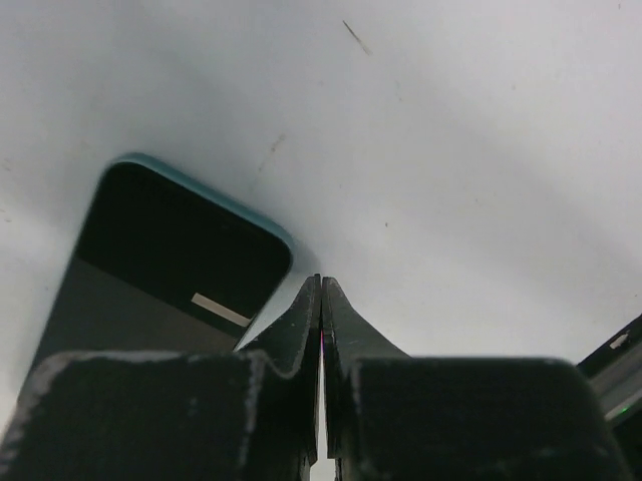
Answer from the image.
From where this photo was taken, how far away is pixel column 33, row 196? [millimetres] It's roughly 139 millimetres from the lens.
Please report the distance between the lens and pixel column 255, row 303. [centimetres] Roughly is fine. Estimated at 16 centimetres.
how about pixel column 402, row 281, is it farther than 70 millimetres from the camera yes
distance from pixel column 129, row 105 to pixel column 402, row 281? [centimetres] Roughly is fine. approx 12 centimetres
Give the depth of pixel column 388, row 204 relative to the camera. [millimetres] Roughly 146 millimetres from the viewpoint.
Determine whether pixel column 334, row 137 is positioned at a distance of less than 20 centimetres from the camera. yes
